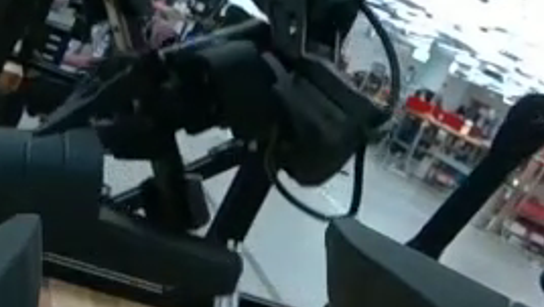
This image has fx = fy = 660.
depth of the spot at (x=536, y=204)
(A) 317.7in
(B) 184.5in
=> B
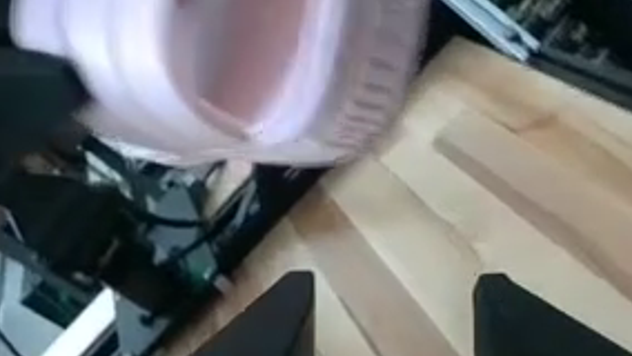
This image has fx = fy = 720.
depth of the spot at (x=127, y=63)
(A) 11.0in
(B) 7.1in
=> B
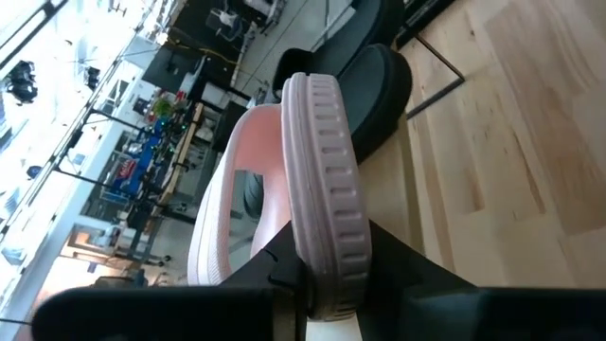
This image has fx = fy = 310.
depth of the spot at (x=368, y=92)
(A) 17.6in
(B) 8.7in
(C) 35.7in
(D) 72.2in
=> B
